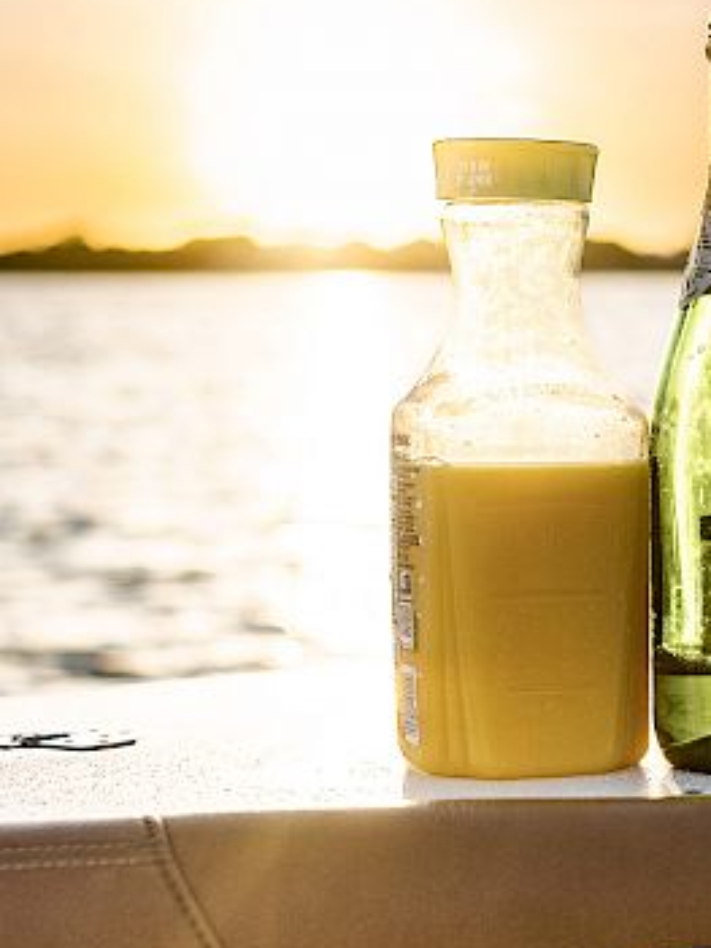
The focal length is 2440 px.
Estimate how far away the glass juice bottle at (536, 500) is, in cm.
131.5
